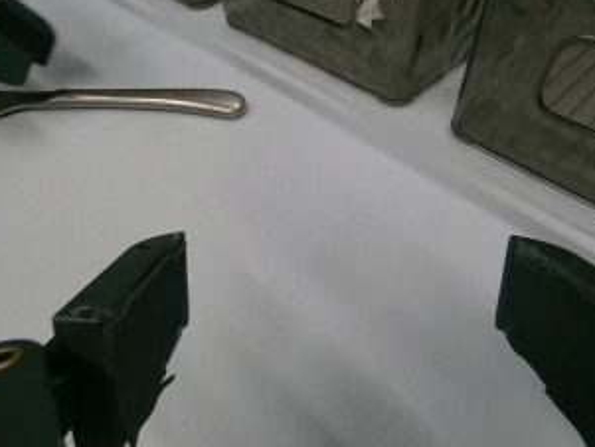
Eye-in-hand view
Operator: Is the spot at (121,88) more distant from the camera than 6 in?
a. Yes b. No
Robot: a.
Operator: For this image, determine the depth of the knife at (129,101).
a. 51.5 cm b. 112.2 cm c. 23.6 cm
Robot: c.
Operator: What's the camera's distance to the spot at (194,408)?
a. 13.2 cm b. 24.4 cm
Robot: a.
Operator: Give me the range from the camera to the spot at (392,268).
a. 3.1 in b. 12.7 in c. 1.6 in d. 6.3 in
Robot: d.
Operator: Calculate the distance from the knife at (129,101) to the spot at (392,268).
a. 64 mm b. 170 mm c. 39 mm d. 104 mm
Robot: b.
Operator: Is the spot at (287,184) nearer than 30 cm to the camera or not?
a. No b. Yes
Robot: b.
